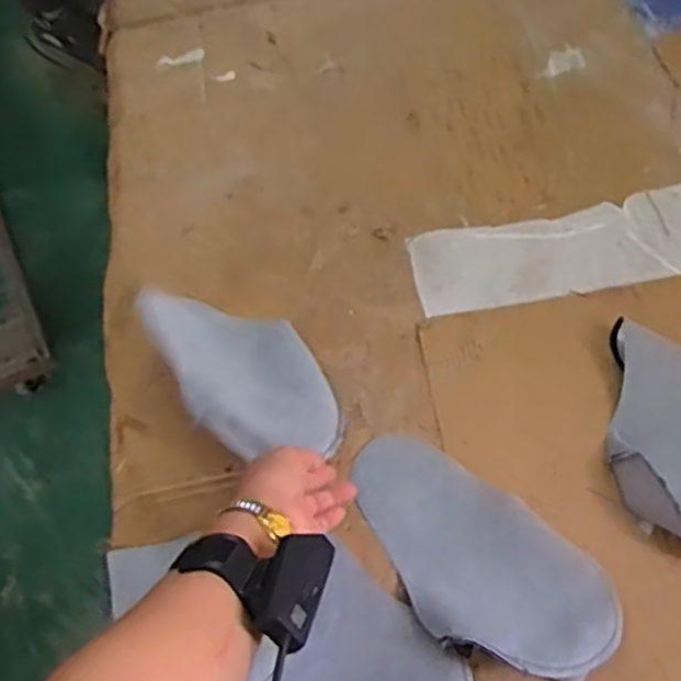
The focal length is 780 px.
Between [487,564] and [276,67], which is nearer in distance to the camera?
[487,564]

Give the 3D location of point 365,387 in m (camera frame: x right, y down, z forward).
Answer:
(0.027, 0.050, 0.813)

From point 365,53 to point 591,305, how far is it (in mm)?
501

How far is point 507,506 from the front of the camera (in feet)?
2.399

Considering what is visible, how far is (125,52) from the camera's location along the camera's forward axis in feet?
3.762

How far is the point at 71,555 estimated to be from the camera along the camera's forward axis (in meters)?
1.558

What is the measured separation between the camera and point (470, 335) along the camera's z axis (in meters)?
0.835

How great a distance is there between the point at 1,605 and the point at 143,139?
0.988m

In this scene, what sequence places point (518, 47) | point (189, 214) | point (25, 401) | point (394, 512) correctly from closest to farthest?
1. point (394, 512)
2. point (189, 214)
3. point (518, 47)
4. point (25, 401)

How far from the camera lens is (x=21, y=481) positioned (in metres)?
1.690

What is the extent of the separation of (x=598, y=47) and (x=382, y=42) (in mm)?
297

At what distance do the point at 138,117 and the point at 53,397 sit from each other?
838mm

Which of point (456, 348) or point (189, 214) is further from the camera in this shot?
point (189, 214)

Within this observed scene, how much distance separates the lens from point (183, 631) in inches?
16.68

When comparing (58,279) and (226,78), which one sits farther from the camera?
(58,279)

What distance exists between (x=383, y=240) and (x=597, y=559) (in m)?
0.430

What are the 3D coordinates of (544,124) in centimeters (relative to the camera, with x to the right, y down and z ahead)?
(26.2, -27.6, 99.8)

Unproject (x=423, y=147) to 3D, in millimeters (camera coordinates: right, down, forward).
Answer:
(105, -240, 980)

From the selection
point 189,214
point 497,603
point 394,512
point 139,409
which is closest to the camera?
point 497,603

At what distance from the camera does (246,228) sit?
0.934 metres

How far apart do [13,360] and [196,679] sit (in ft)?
4.748

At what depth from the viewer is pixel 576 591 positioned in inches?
25.95

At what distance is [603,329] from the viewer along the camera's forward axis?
2.672ft
